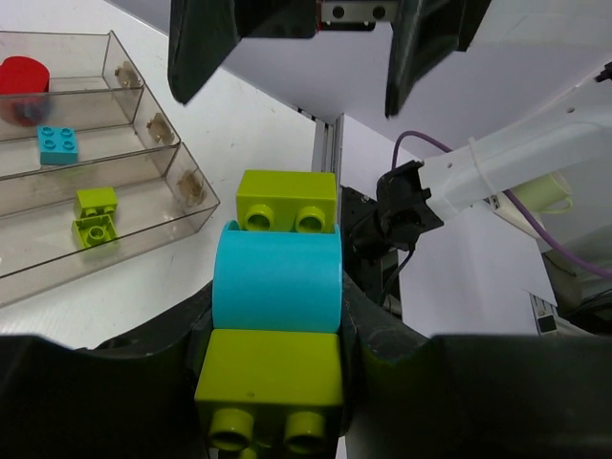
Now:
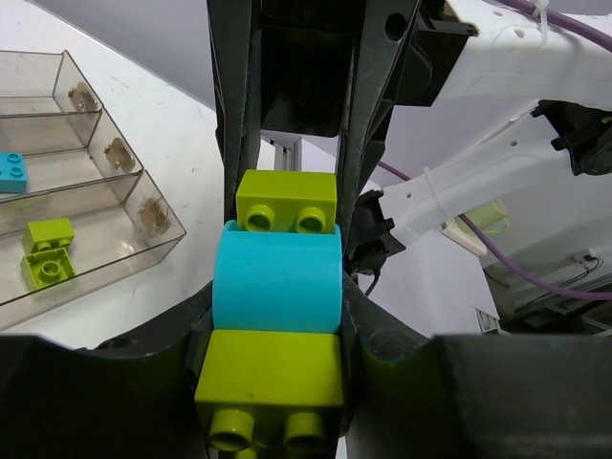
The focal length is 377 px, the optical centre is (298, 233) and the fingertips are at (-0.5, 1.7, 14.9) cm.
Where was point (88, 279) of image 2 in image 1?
[129, 243]
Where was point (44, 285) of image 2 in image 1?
[90, 246]
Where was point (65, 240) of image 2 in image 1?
[109, 207]
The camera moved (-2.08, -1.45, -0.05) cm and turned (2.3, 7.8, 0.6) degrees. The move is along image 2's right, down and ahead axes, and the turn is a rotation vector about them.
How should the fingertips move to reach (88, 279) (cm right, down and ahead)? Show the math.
In image 1: (129, 243)
Lens distortion: small
Corrected for the turn = (129, 243) rotated by (-2.3, -7.8, -0.6) degrees = (63, 262)
Shift in x = 63 - 88 = -25 px
Pixels from centre = 63 - 298 = -235 px
Depth = (focal length * move right - pixels from centre * move ahead) / shift = (377 * (-2.08) - (-235) * (-0.05)) / (-25) = (-784.16 - 11.75) / (-25) = -795.91 / (-25) = 31.8 cm
Right of the camera: about -18.0 cm
Down from the camera: about 4.0 cm
Offset = (right, down, depth) - fingertips = (-18.0, 4.0, 31.8) - (-0.5, 1.7, 14.9) = (-17.5, 2.3, 16.9) cm
Would closing now pinch that exact spot? no
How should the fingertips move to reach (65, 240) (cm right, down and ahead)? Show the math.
In image 1: (109, 207)
Lens distortion: small
Corrected for the turn = (109, 207) rotated by (-2.3, -7.8, -0.6) degrees = (40, 223)
Shift in x = 40 - 65 = -25 px
Pixels from centre = 40 - 298 = -258 px
Depth = (focal length * move right - pixels from centre * move ahead) / shift = (377 * (-2.08) - (-258) * (-0.05)) / (-25) = (-784.16 - 12.9) / (-25) = -797.06 / (-25) = 31.9 cm
Right of the camera: about -20.0 cm
Down from the camera: about 0.6 cm
Offset = (right, down, depth) - fingertips = (-20.0, 0.6, 31.9) - (-0.5, 1.7, 14.9) = (-19.5, -1.1, 17.0) cm
Would closing now pinch that exact spot? no
